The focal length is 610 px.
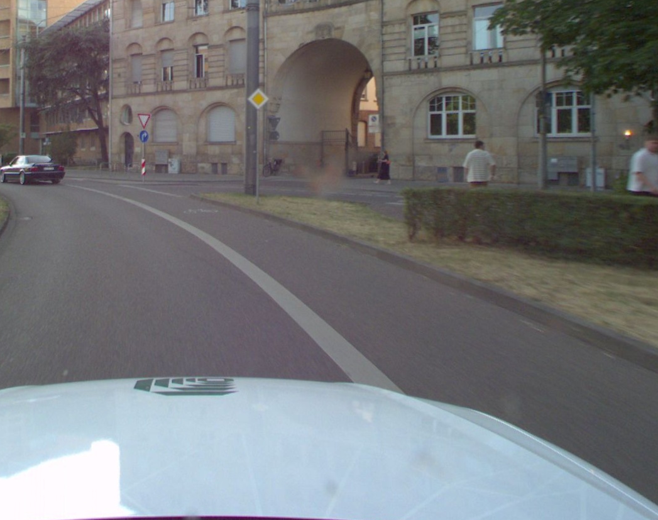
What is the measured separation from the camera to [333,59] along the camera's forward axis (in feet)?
130

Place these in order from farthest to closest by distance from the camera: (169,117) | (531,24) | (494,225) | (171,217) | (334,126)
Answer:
1. (334,126)
2. (169,117)
3. (531,24)
4. (171,217)
5. (494,225)

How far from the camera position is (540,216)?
8878 mm

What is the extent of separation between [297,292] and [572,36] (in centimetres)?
1066

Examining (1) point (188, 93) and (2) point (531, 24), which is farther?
(1) point (188, 93)

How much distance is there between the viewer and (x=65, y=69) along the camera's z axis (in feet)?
130

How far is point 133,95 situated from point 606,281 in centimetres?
3868

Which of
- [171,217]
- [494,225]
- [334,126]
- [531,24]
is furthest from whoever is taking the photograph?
[334,126]

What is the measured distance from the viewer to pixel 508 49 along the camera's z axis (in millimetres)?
29687

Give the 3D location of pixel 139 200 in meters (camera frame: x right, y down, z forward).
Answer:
(-5.92, -1.73, 18.34)

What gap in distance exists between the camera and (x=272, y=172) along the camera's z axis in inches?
1458

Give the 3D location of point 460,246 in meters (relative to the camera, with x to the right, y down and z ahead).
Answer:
(1.68, -0.24, 9.17)

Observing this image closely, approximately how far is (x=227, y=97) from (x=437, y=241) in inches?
1176

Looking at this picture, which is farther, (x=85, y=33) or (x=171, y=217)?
(x=85, y=33)

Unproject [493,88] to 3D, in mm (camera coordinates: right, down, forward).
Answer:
(7355, -7964, 30247)

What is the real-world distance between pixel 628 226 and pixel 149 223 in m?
8.19

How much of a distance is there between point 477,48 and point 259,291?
1081 inches

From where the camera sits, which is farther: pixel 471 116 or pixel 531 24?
pixel 471 116

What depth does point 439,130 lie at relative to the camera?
3803 cm

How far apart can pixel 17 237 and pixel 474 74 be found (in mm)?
25215

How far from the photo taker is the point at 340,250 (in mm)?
9410

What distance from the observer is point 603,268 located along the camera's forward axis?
26.1ft

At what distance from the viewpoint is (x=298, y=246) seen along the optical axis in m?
9.69
